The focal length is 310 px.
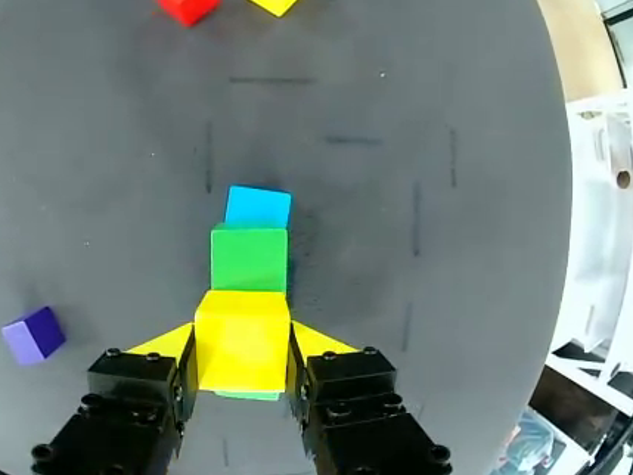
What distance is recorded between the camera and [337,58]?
17.3 cm

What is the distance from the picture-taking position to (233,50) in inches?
6.26

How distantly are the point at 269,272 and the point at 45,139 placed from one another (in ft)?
0.566

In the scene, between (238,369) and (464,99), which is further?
(464,99)

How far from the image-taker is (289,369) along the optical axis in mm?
97

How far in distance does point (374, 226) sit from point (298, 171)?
0.057 meters

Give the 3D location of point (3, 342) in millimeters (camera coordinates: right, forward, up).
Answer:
(-242, 144, -96)

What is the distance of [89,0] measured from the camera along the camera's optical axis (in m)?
0.127

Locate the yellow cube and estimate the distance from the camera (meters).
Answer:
[242, 341], 0.093 meters

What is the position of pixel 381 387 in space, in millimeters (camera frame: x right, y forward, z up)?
(18, 72, -38)

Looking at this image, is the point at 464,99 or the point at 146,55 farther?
the point at 464,99

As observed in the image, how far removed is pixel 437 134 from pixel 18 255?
0.996ft

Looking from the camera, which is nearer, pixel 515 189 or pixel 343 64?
pixel 343 64

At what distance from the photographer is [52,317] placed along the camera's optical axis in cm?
15.1

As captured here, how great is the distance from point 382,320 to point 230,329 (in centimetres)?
13.4

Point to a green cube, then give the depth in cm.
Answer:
(248,260), 11.9 cm

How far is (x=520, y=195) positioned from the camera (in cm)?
21.7

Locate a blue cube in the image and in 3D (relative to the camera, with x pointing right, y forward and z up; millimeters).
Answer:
(260, 208), at (-26, 146, 14)

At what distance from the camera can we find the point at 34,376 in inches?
6.06

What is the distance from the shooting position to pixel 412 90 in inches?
7.32
